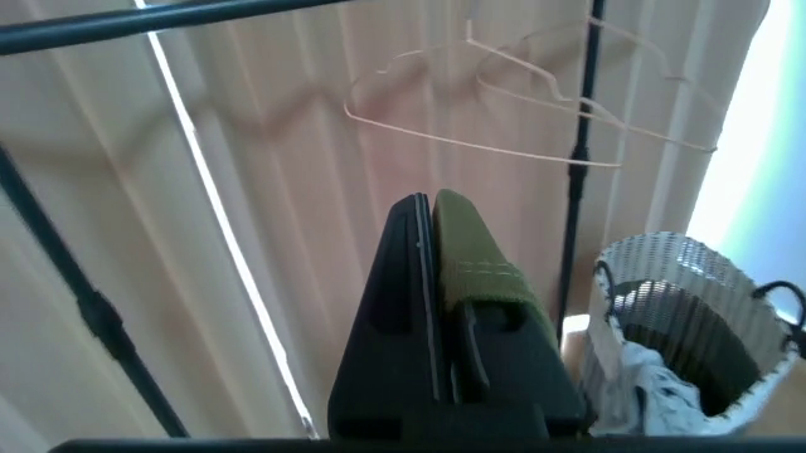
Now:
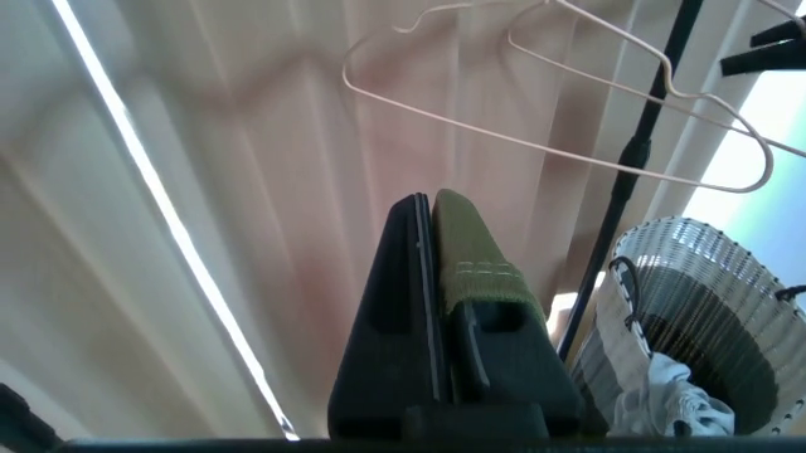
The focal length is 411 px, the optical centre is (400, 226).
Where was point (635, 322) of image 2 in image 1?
[611, 317]
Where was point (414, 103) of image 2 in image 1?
[402, 129]
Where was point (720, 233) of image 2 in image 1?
[702, 244]
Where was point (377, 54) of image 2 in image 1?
[370, 93]
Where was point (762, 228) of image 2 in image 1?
[757, 243]
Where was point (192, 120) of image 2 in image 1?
[238, 139]
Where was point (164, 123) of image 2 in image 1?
[219, 141]
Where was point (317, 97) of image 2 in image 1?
[327, 124]
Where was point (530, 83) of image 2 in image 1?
[500, 114]
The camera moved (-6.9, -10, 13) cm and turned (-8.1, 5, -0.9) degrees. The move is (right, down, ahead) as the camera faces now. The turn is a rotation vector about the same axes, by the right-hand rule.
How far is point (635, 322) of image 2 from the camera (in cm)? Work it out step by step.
Match in image 1: (611, 317)
Lens distortion: small
Without the rotation = (611, 317) rotated by (8.1, -5, 0.9) degrees = (563, 258)
Shift in x = 563 - 635 = -72 px
Pixels from centre = 563 - 400 = 163 px
Depth = (focal length × move right - pixels from centre × move ahead) / shift = (411 × (-6.9) - 163 × 13) / (-72) = (-2835.9 - 2119) / (-72) = -4954.9 / (-72) = 68.8 cm
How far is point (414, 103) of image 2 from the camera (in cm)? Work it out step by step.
Match in image 1: (402, 129)
Lens distortion: small
Without the rotation = (402, 129) rotated by (8.1, -5, 0.9) degrees = (367, 64)
Shift in x = 367 - 414 = -47 px
Pixels from centre = 367 - 400 = -33 px
Depth = (focal length × move right - pixels from centre × move ahead) / shift = (411 × (-6.9) - (-33) × 13) / (-47) = (-2835.9 - (-429)) / (-47) = -2406.9 / (-47) = 51.2 cm
